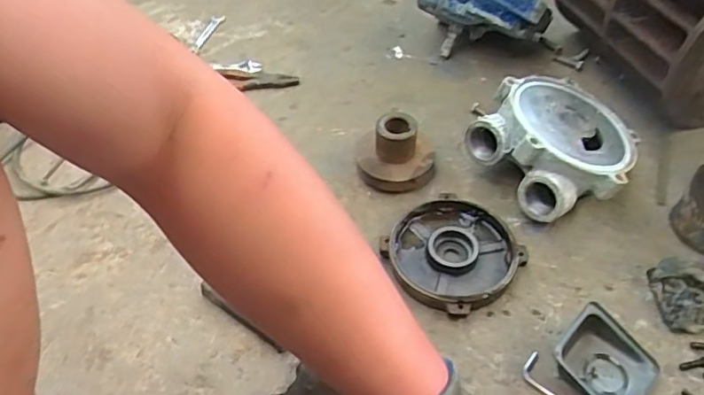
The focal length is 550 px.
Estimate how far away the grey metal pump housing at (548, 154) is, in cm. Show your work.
Opposite edges: (500, 82), (617, 193)
Physical size ≈ 23.5 cm
Size in the image = √((617 - 500)² + (193 - 82)²) = 161 px
Distance from the camera = focal length × physical size / size in the image = 550 × 23.5 / 161 = 80.3 cm
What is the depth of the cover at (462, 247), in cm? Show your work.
Opposite edges: (410, 210), (497, 299)
Physical size ≈ 16.3 cm
Size in the image = √((497 - 410)² + (299 - 210)²) = 124 px
Distance from the camera = focal length × physical size / size in the image = 550 × 16.3 / 124 = 72.3 cm
